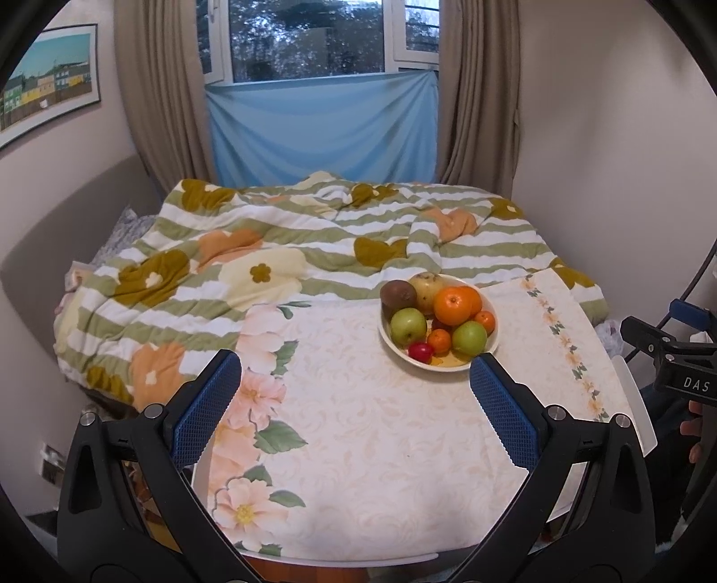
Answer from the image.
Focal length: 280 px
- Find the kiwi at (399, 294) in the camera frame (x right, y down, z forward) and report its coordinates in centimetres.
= [6.0, 2.9, 39.1]
